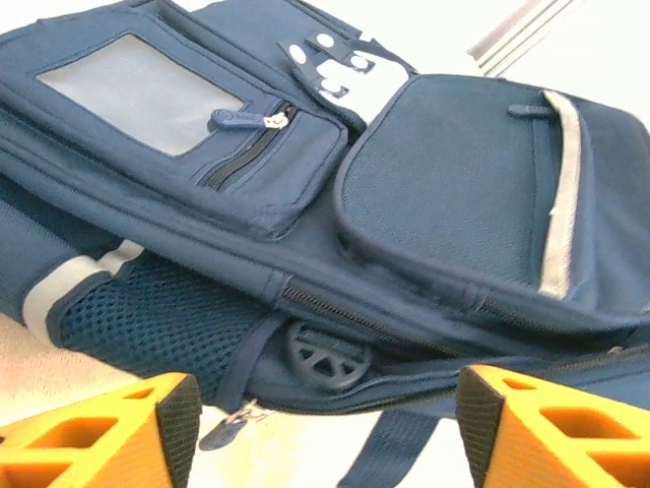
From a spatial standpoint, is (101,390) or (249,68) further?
(249,68)

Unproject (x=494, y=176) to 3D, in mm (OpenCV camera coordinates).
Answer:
(96, -36, 219)

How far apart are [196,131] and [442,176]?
138 millimetres

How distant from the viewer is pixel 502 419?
0.228 ft

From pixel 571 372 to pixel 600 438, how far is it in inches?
3.71

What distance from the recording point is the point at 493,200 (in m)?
0.20

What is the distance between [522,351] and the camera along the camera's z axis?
0.15 metres

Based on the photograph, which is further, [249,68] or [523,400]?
[249,68]

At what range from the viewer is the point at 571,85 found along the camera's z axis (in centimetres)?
73.5

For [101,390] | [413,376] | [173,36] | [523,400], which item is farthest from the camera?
[173,36]

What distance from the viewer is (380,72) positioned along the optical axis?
1.078ft

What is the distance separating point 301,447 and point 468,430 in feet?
0.62

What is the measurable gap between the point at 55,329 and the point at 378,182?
154 mm

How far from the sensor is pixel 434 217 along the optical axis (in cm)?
18.6

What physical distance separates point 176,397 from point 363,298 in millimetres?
89

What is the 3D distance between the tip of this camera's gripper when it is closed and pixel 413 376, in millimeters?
67

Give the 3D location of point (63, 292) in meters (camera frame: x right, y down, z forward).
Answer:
(-0.105, 0.021, 0.161)

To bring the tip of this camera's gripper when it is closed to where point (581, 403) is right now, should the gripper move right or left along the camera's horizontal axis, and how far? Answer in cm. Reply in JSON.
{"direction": "right", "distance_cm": 4.6}

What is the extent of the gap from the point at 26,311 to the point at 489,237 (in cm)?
20.1

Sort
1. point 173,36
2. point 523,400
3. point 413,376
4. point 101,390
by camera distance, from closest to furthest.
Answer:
point 523,400 → point 413,376 → point 101,390 → point 173,36

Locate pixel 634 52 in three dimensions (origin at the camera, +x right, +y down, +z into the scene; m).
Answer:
(0.529, -0.319, 0.662)

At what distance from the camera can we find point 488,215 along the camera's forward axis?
7.69 inches

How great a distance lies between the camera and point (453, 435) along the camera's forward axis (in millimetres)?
329

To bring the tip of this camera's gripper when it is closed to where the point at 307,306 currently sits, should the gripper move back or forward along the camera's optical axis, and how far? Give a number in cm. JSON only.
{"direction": "forward", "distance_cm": 7.1}

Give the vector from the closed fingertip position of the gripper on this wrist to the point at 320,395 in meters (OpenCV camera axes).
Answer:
(-0.001, 0.027, 0.062)

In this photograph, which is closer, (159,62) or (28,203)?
(28,203)

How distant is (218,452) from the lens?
220 mm
